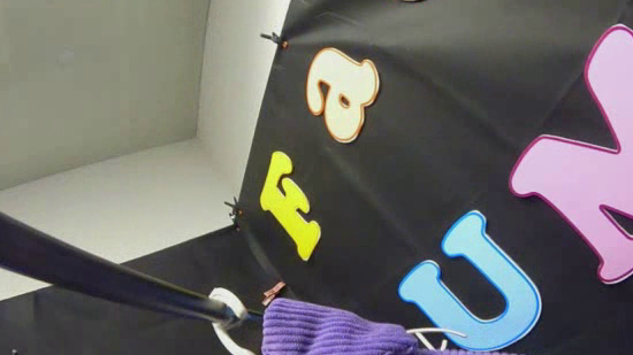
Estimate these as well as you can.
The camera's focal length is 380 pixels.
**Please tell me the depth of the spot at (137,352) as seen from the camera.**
115.7 cm

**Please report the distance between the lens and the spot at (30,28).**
133.1 cm

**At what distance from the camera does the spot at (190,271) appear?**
125.3 cm

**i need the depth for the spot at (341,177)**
86.9 cm

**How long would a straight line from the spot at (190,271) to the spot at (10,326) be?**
96.7 cm

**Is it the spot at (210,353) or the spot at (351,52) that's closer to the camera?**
the spot at (351,52)

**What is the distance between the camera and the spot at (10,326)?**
106.6 cm

